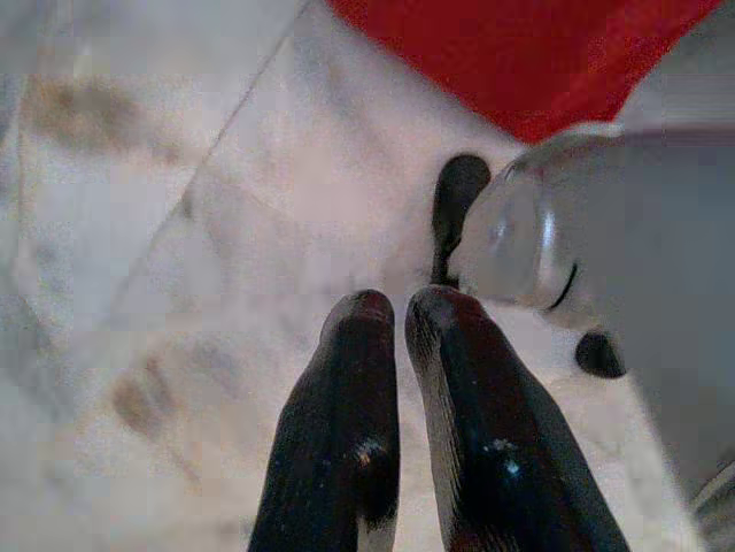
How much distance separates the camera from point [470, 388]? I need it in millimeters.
~65 millimeters.

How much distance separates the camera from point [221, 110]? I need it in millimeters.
~599 millimeters.

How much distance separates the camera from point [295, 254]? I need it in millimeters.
~621 millimeters.

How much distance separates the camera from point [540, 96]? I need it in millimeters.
~478 millimeters.

